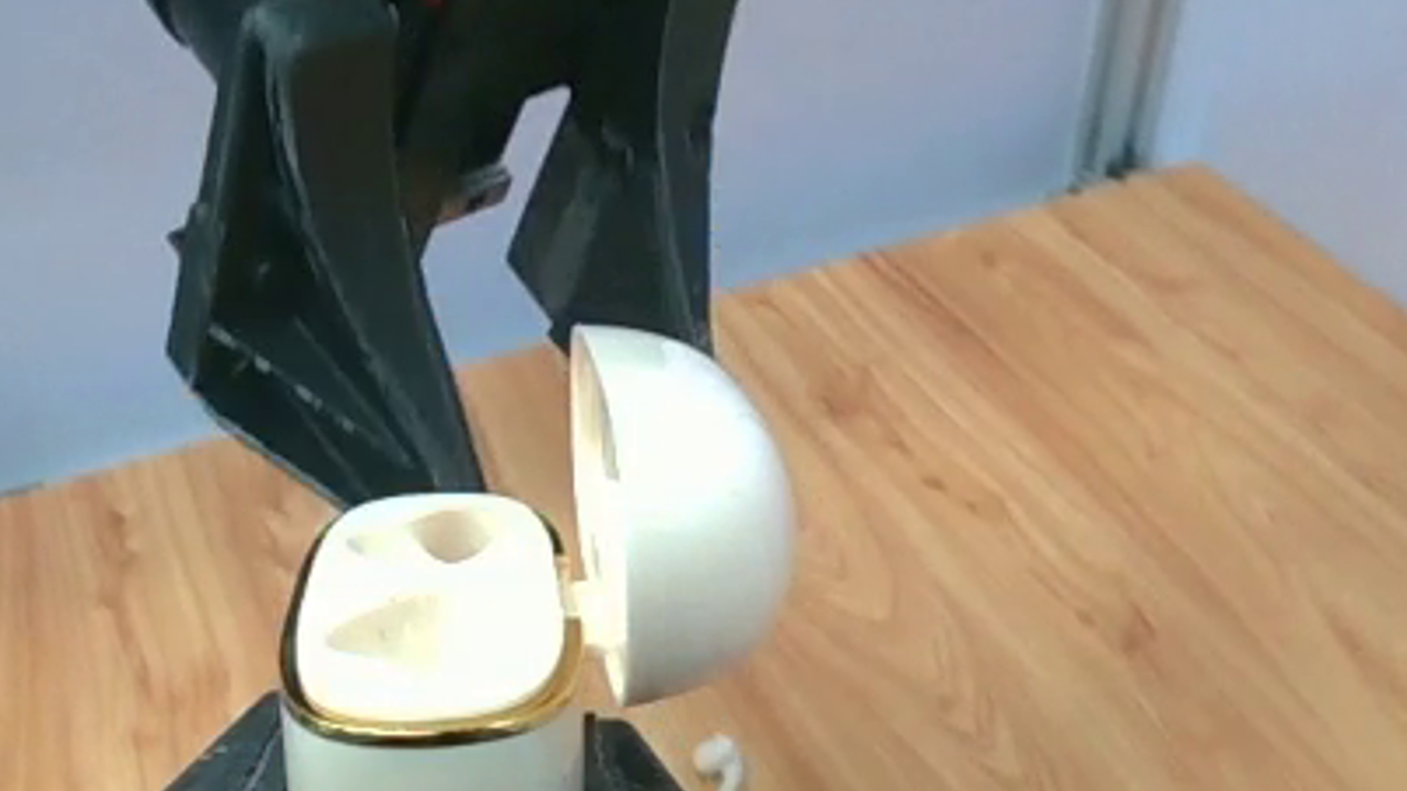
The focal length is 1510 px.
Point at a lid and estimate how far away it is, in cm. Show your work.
Position in the image: (684, 495)
Endpoints: (679, 345), (687, 688)
Size in the image = √((687 − 679)² + (688 − 345)²) = 343 px
True size ≈ 2.5 cm
Depth = focal length × true size / size in the image = 1510 × 2.5 / 343 = 11.0 cm
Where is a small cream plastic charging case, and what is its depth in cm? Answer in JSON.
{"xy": [446, 628], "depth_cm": 10.7}
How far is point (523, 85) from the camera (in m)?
0.29
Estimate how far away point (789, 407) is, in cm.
71.5
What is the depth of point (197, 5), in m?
0.28
